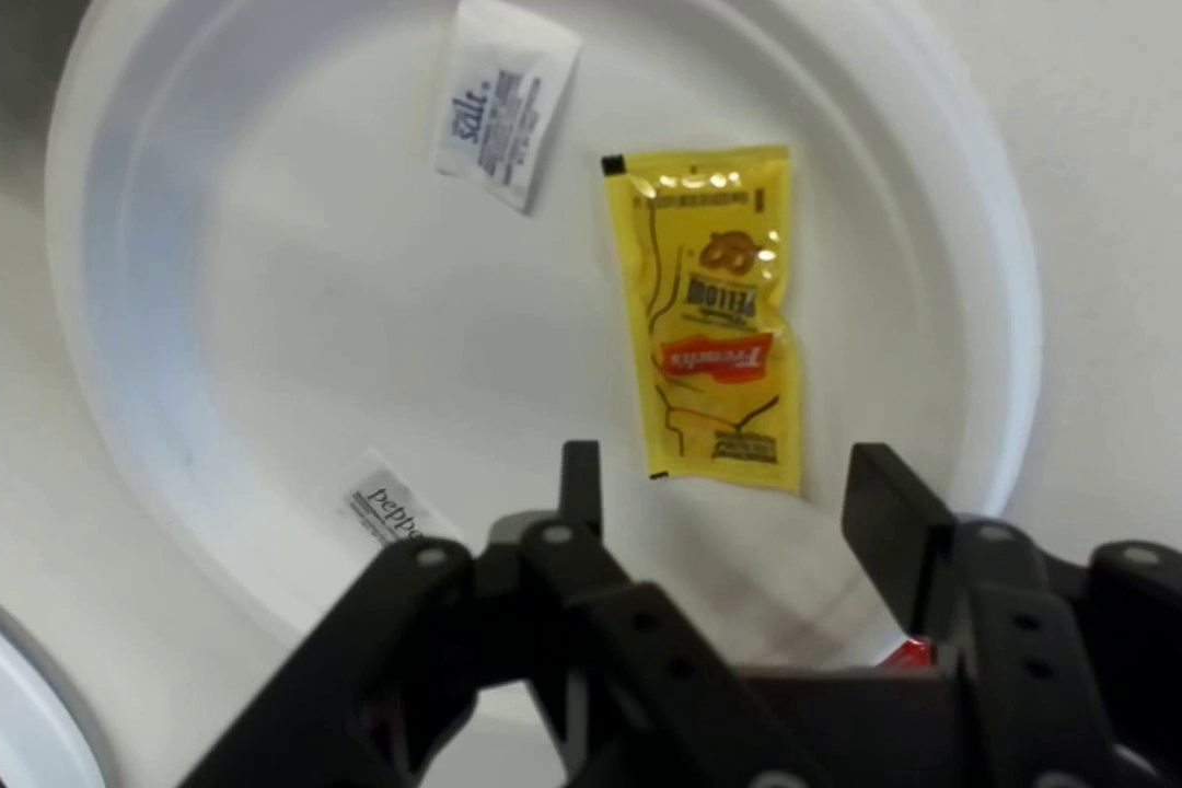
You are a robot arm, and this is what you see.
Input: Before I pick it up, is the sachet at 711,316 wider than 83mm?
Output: No.
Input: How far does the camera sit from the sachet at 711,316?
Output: I'd say 0.173m.
